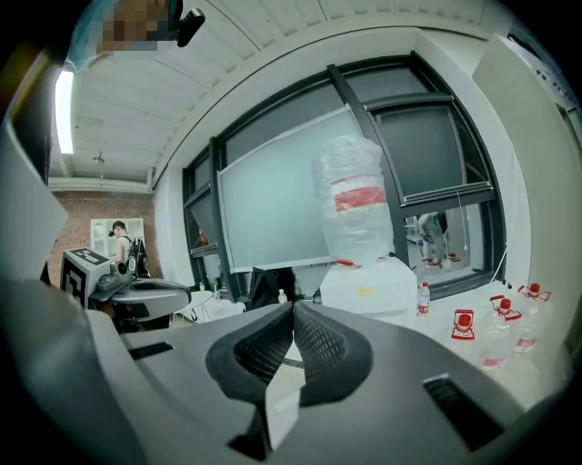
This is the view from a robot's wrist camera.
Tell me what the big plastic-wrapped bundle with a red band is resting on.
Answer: The plastic-wrapped bundle is on top of a white, box-like object.
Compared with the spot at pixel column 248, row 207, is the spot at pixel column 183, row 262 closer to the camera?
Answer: no
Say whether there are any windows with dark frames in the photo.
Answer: Yes, there are windows with dark frames.
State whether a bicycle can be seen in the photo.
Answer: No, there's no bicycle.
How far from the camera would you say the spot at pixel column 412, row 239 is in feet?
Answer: about 2.9 ft
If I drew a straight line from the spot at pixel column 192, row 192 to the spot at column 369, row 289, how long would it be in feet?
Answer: about 10.1 ft
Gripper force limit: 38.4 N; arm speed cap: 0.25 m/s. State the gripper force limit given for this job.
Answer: The gripper force limit is 38.4 N.
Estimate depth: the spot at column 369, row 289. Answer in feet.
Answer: about 1.2 ft
